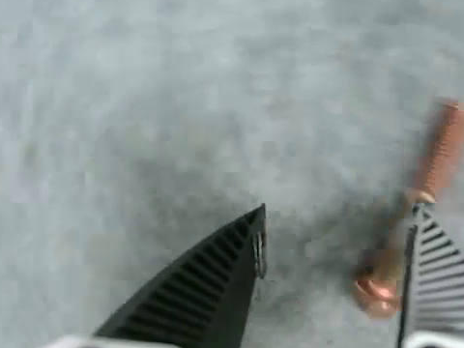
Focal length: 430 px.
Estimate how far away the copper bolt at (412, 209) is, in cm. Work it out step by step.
True span ≈ 8.7 cm
Endpoints: (369, 313), (457, 102)
Span in pixels = √((457 − 369)² + (313 − 102)²) = 229 px
Depth = focal length × true span / span in pixels = 430 × 8.7 / 229 = 16.3 cm
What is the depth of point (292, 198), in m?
0.169
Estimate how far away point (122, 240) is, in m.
0.202
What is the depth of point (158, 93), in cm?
17.3
